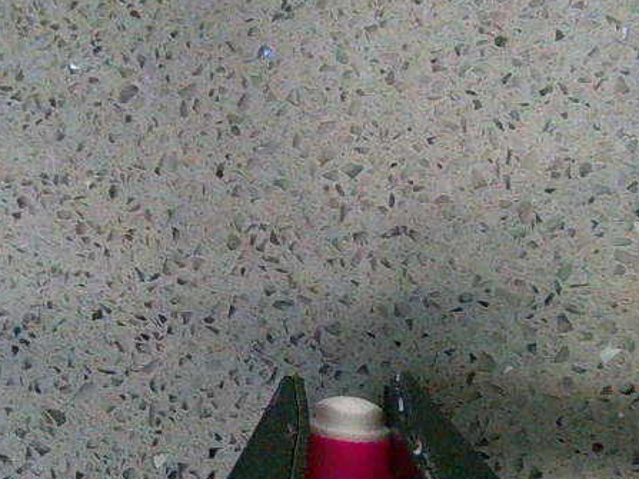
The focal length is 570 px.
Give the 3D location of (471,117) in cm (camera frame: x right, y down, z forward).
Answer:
(2.7, -2.2, 10.6)

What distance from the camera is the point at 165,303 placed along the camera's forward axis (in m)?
0.106

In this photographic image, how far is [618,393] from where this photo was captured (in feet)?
0.319

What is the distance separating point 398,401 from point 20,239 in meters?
0.079

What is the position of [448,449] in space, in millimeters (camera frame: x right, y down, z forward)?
(18, 29, 79)

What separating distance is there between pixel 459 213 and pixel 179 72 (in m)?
0.060

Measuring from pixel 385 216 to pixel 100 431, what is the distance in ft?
0.217

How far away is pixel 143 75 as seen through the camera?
113mm

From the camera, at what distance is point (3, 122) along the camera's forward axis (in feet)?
0.376

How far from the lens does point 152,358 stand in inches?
4.09

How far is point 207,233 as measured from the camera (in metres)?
0.107

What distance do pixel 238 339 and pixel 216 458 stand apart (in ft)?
0.071

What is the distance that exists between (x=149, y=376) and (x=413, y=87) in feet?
0.238

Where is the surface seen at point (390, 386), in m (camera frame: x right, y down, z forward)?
(0.012, 0.026, 0.099)

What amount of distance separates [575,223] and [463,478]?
0.167 feet

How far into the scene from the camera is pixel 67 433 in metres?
0.102

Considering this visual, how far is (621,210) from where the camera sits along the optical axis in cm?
10.1

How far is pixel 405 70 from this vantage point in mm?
108
